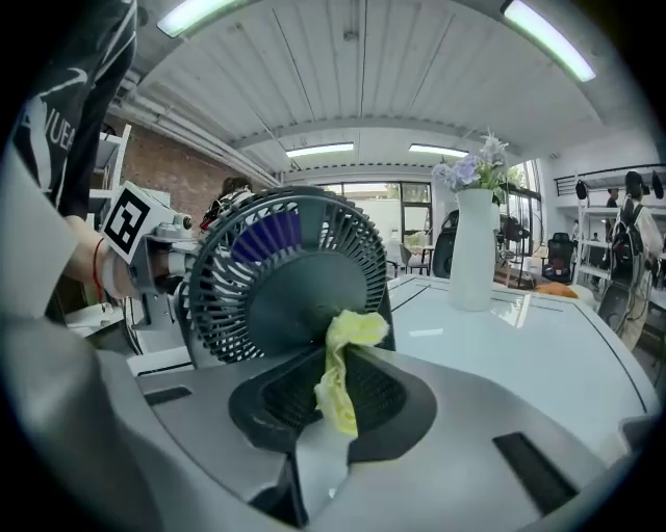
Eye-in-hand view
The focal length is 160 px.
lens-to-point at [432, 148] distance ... 2.07 meters
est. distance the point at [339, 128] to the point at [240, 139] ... 1.75 meters
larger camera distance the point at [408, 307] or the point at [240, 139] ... the point at [240, 139]
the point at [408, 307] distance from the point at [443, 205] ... 4.63 meters
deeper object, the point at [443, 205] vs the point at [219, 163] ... the point at [443, 205]
